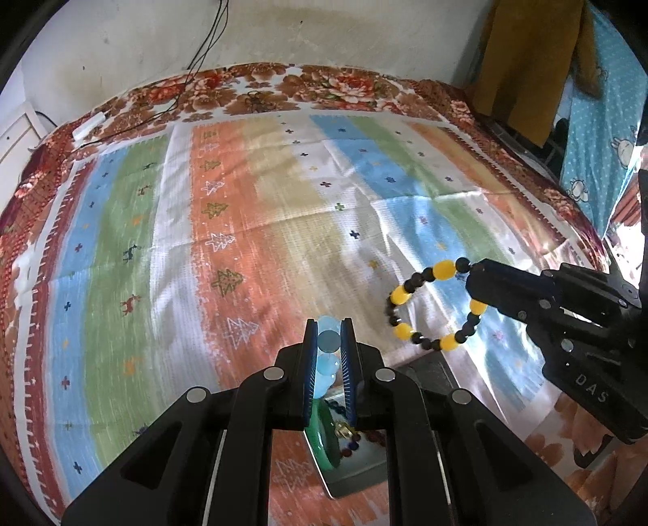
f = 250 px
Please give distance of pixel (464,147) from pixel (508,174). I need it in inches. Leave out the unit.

7.5

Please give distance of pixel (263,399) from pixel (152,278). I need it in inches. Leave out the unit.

11.3

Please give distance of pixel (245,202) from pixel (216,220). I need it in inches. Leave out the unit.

2.2

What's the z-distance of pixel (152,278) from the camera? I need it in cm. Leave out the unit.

26.4

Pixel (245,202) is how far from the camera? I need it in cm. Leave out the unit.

37.0

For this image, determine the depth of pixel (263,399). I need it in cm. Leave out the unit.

6.5

